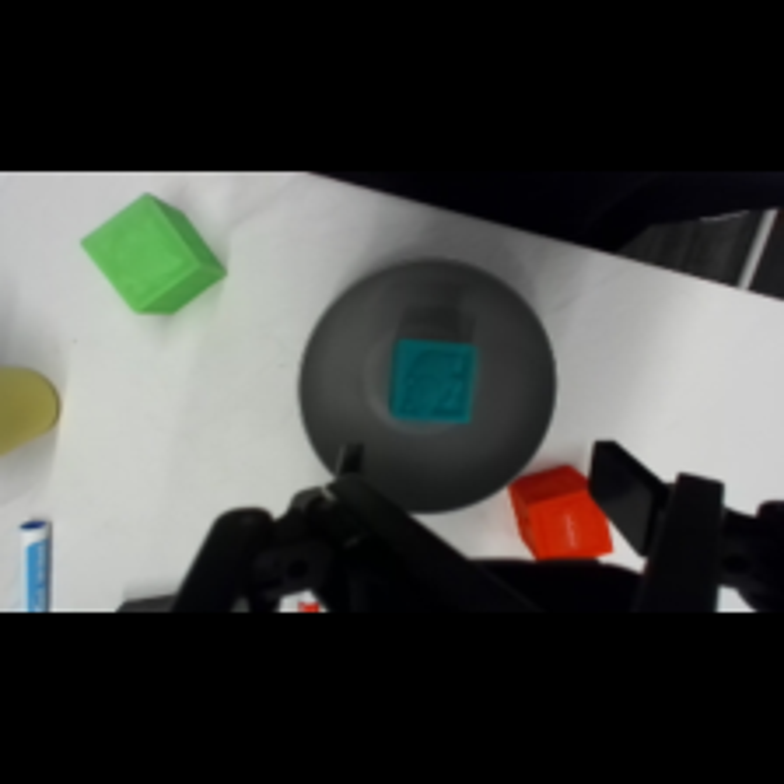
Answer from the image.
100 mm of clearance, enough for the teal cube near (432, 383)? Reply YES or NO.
YES
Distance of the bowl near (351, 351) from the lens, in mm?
Approx. 332 mm
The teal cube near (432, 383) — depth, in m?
Approx. 0.289 m
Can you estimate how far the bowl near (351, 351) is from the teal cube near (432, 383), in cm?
Approx. 7.7 cm
